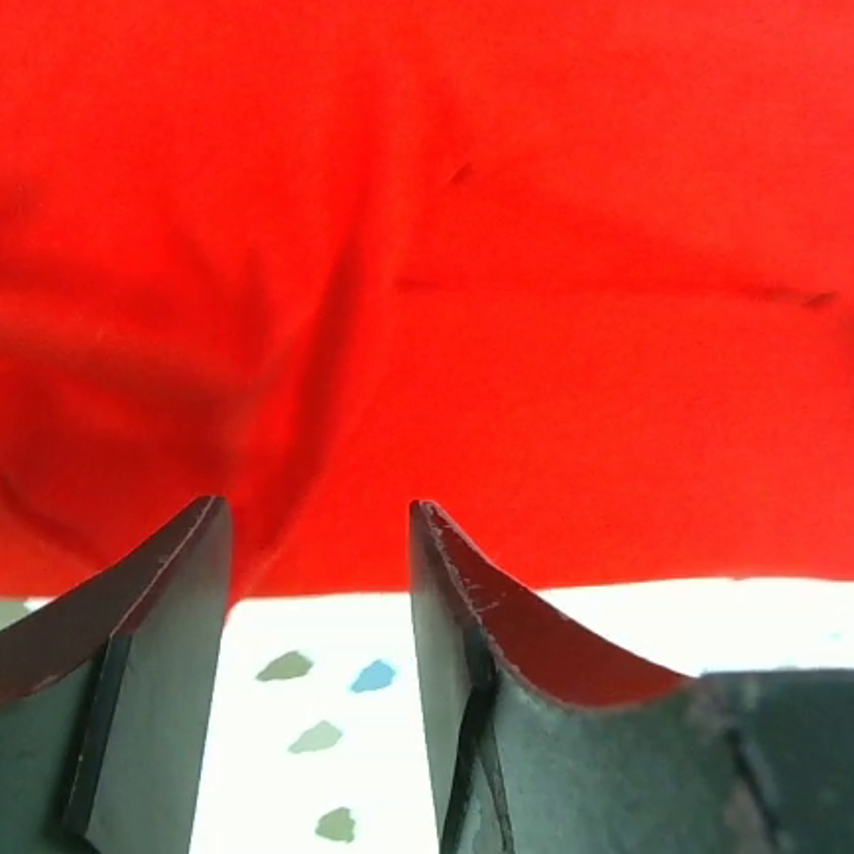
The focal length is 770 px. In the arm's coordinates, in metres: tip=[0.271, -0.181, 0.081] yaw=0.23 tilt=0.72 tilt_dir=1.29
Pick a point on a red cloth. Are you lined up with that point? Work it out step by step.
Red cloth: pixel (557, 225)
Where the gripper would land if lowered straight down: (230, 428)
Offset right in the picture ≈ 0.102 m
Offset up in the picture ≈ 0.053 m
Picture right, in the arm's axes = (cos(yaw), sin(yaw)) = (cos(0.23), sin(0.23)) = (0.974, 0.228)
Picture up, in the arm's axes = (-sin(yaw), cos(yaw)) = (-0.228, 0.974)
Move = offset right × picture right + offset up × picture up = 0.102 × (0.974, 0.228) + 0.053 × (-0.228, 0.974) = (0.087, 0.075) m
Target = tip + move = (0.271, -0.181) + (0.087, 0.075) = (0.358, -0.106) m
Length of the move = √(0.087² + 0.075²) = 0.115 m
Lined up (within 0.02 m)? 0.115 ≥ 0.02, so no
